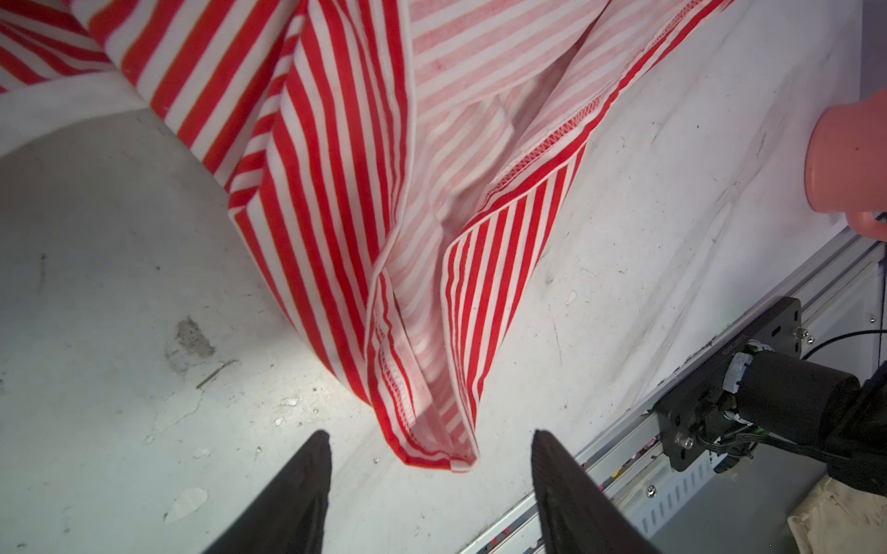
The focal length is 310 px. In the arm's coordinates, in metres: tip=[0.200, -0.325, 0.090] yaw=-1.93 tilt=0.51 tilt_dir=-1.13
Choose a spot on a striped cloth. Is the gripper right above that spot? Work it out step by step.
Striped cloth: at (361, 156)
Going straight down, the gripper lands at: (386, 372)
Error right in the image ≈ -0.011 m
Error up in the image ≈ 0.091 m
Image right, in the arm's axes = (cos(yaw), sin(yaw)) = (cos(-1.93), sin(-1.93)) = (-0.352, -0.936)
Image up, in the arm's axes = (-sin(yaw), cos(yaw)) = (0.936, -0.352)
Move = error right * image right + error up * image up = -0.011 * (-0.352, -0.936) + 0.091 * (0.936, -0.352) = (0.089, -0.022) m
Target = tip + move = (0.200, -0.325) + (0.089, -0.022) = (0.289, -0.347) m
Distance to move = sqrt(0.089^2 + (-0.022)^2) = 0.092 m
Lined up (within 0.02 m)? 0.092 >= 0.02, so no
